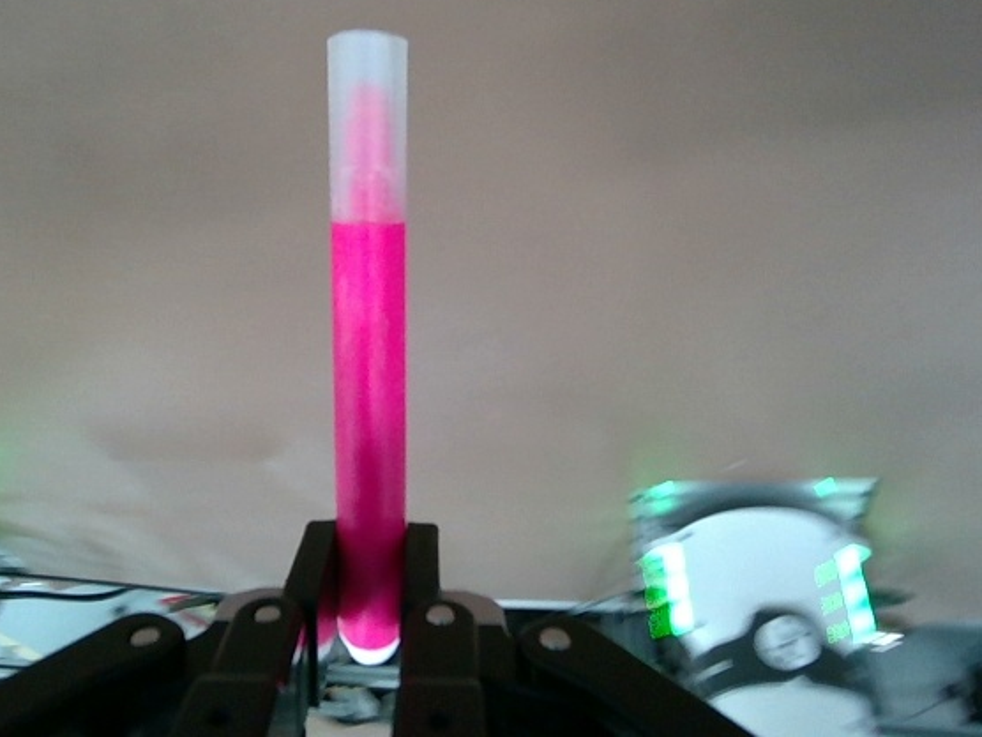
breadth of the magenta-pink pen (inches): 0.5
the magenta-pink pen estimated length (inches): 5.0
the magenta-pink pen depth value (inches): 4.8
